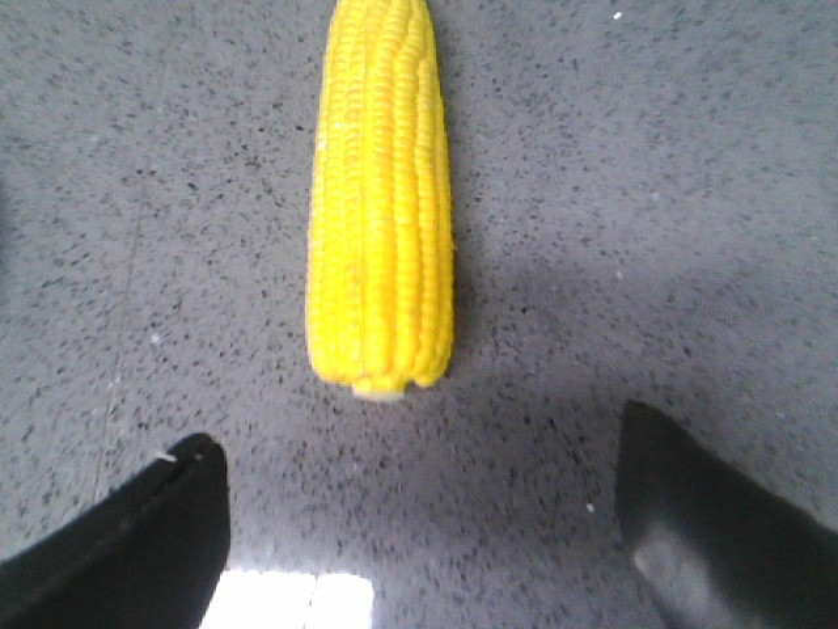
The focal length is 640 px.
**How far from the tips of my gripper is the corn seen at <380, 291>?
A) 4 inches
B) 6 inches
C) 8 inches
D) 3 inches**
A) 4 inches

